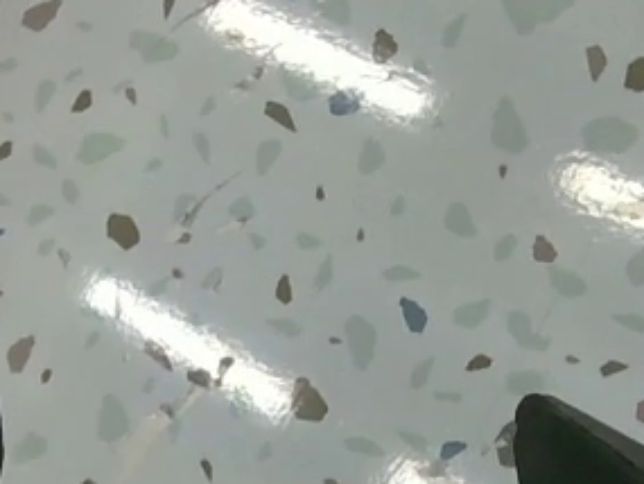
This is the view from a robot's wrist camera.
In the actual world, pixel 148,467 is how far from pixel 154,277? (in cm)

8.7

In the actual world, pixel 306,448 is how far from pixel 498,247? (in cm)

11.6

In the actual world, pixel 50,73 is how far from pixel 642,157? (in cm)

26.6

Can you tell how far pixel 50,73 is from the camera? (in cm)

42.2

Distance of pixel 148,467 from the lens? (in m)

0.395

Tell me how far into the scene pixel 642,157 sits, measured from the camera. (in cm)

34.8

